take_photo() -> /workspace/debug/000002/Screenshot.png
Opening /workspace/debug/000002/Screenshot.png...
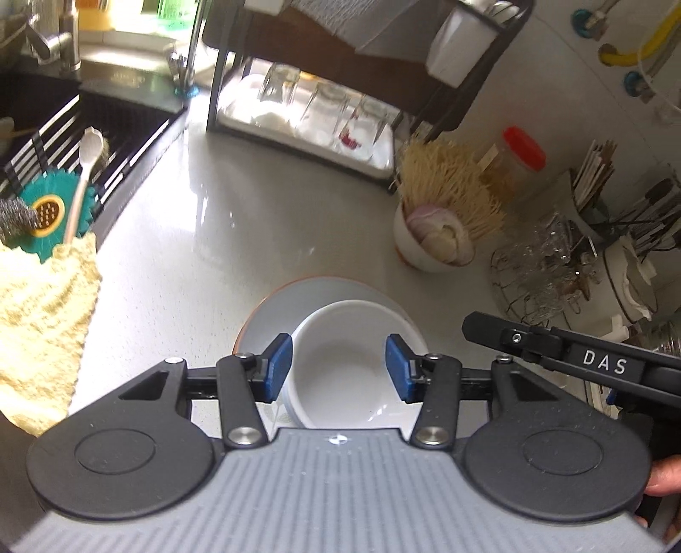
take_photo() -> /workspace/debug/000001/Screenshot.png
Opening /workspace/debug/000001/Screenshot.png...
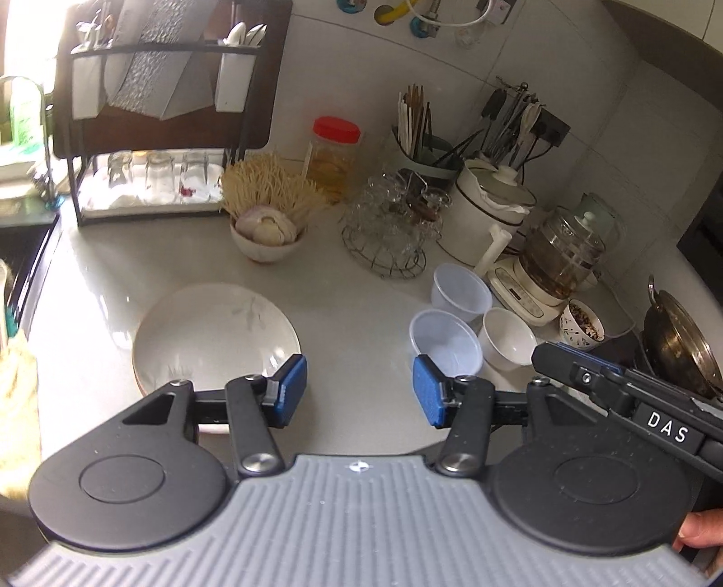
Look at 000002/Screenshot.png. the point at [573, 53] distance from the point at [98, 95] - 79.2 centimetres
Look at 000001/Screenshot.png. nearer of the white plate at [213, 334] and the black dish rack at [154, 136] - the white plate
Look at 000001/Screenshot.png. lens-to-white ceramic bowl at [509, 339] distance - 56.5 centimetres
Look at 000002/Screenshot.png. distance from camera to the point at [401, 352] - 12.1 centimetres
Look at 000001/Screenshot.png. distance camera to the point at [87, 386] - 28.0 centimetres
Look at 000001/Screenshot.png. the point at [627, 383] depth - 16.5 centimetres
